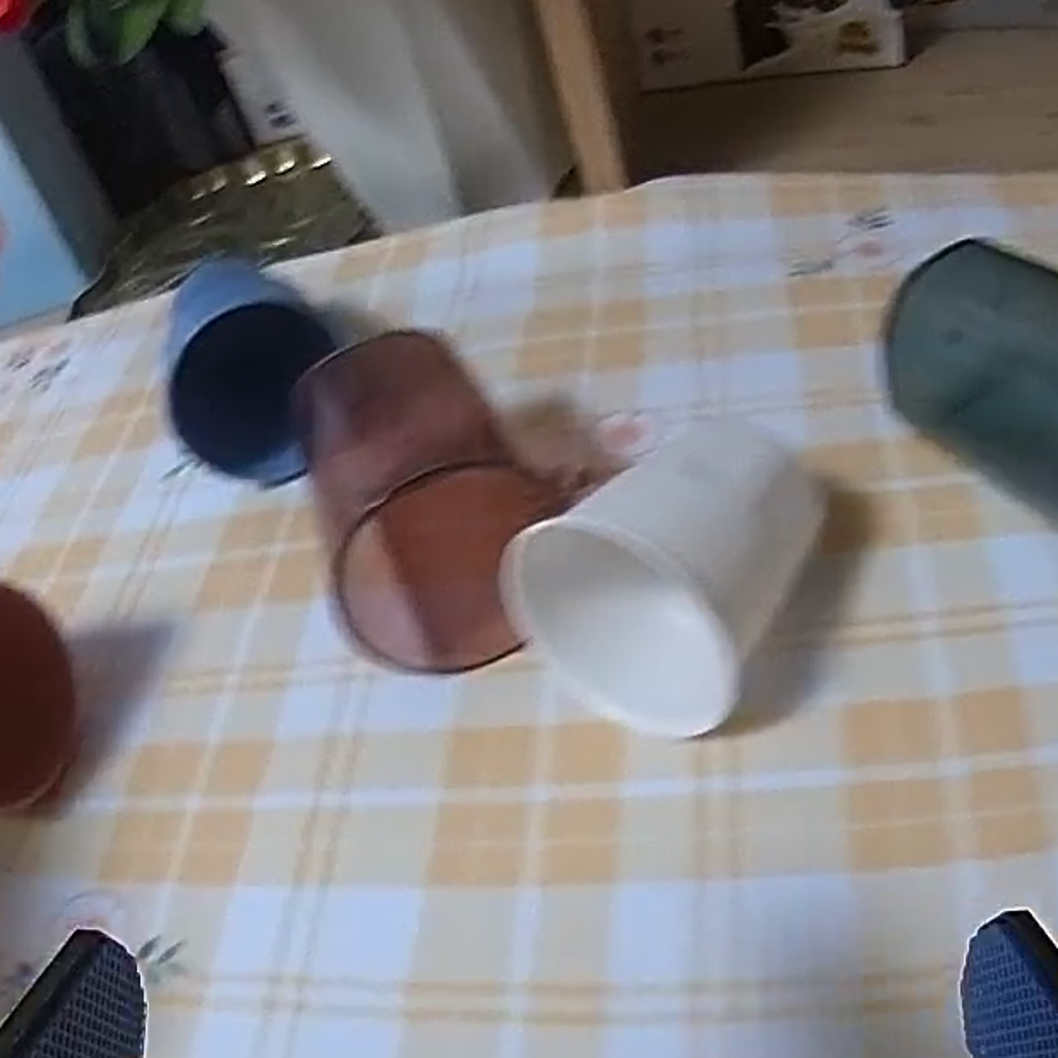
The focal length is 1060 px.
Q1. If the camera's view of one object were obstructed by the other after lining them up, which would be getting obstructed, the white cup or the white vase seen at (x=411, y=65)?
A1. the white vase

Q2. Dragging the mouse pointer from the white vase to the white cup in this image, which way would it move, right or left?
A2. right

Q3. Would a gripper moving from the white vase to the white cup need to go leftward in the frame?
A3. no

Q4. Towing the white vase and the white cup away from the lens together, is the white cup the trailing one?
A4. yes

